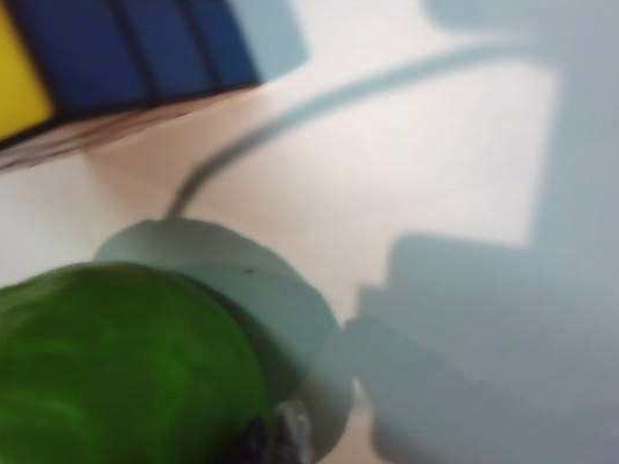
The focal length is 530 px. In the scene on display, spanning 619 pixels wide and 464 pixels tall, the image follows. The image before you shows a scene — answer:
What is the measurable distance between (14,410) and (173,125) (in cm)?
7.1

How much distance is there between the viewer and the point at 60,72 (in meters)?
0.070

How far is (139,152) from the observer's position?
5.36 inches

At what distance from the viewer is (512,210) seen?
0.109m

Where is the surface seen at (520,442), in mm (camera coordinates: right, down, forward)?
(50, 50, 126)

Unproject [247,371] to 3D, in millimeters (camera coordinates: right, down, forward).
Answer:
(-14, 31, 121)

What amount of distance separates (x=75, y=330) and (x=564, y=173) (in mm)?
98

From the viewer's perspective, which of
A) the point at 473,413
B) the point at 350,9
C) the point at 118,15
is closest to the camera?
the point at 118,15

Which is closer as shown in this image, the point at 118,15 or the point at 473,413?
the point at 118,15

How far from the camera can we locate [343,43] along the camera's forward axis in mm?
110

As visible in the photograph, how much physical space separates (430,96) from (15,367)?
0.091m

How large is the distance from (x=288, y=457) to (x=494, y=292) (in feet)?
0.184

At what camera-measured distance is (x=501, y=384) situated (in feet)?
0.403

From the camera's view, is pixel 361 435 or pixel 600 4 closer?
pixel 600 4

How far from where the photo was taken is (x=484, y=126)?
0.106 meters

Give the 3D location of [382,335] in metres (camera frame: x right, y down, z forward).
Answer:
(0.018, 0.025, 0.130)

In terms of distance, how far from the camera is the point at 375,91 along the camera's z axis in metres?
0.111

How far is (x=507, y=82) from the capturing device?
10.1cm

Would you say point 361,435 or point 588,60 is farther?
point 361,435

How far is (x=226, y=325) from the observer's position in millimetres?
123

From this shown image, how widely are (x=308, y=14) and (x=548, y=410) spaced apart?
10.3 cm

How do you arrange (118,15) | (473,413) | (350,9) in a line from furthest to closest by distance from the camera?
(473,413), (350,9), (118,15)

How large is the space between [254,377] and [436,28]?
0.278ft
